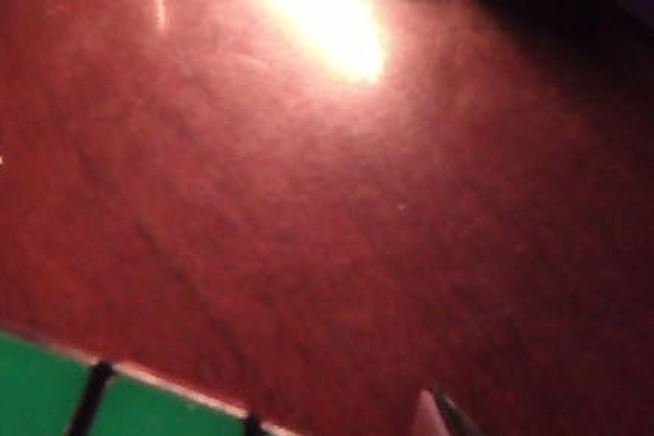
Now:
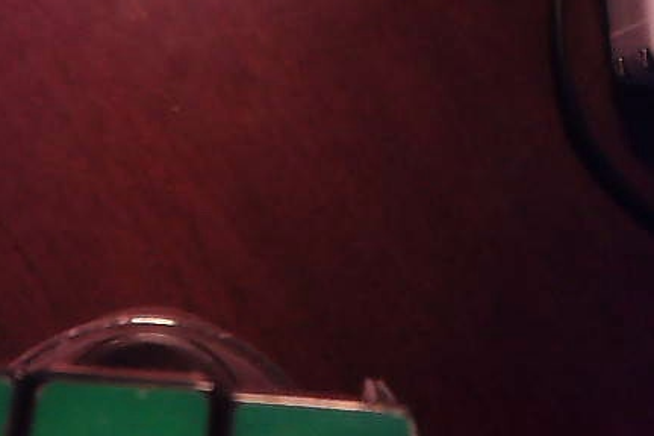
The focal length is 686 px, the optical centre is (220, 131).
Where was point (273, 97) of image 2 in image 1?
out of view
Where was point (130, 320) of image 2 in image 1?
out of view
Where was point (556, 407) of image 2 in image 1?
out of view
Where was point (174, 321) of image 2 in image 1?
out of view
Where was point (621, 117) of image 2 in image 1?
out of view
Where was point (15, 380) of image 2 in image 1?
on the gripper
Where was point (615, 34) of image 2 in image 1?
out of view
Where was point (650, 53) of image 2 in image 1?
out of view
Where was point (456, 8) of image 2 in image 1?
out of view
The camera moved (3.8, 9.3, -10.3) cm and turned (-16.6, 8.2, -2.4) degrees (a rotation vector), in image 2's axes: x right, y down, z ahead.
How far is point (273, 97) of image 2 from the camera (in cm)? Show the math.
Match in image 1: out of view, so can't triangulate
Depth: about 23.7 cm
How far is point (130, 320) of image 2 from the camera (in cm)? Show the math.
Match in image 1: out of view, so can't triangulate
Depth: about 21.6 cm
